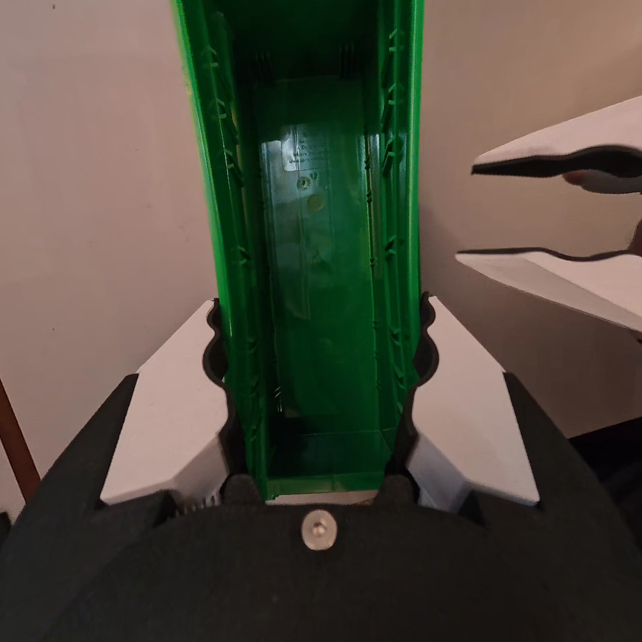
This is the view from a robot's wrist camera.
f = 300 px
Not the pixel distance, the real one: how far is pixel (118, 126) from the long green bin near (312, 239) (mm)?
201 mm
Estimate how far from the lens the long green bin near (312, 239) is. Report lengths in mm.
200 mm
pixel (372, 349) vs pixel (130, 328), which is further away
Pixel (130, 328)
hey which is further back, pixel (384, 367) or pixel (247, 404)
Pixel (384, 367)
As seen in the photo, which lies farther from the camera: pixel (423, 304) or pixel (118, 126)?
Pixel (118, 126)
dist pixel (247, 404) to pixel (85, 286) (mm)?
210 mm
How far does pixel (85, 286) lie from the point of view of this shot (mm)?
256 mm
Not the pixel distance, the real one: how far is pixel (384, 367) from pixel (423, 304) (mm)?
70 mm
